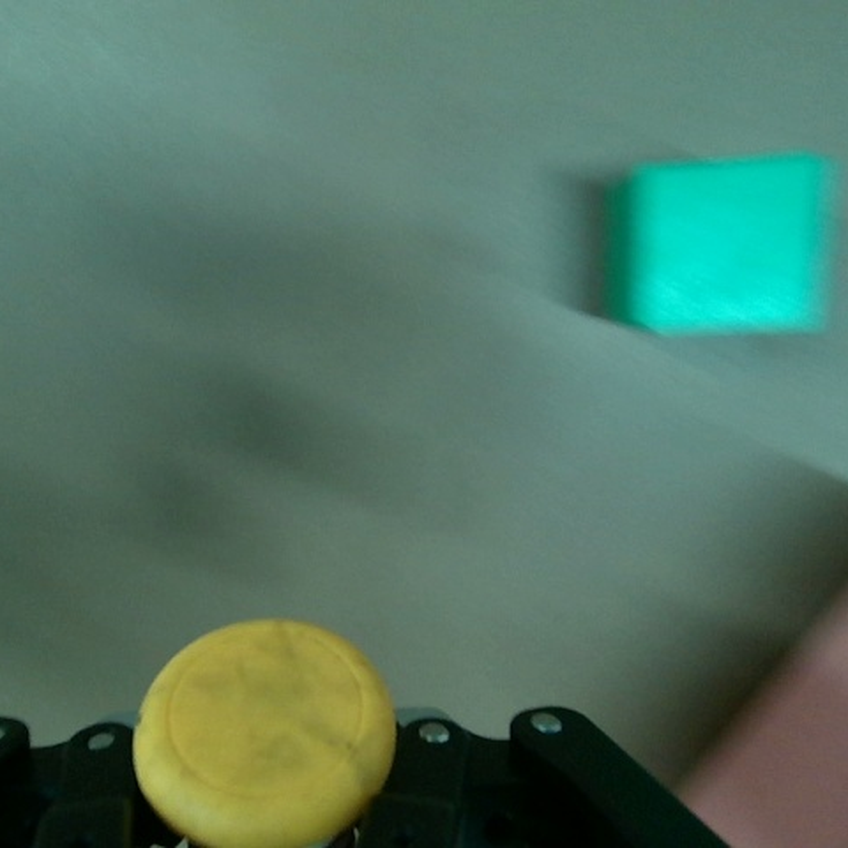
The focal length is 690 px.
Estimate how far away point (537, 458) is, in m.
0.27
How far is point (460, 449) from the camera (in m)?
0.28
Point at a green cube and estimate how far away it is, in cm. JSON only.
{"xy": [719, 246], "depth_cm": 19.9}
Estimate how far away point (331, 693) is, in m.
0.10
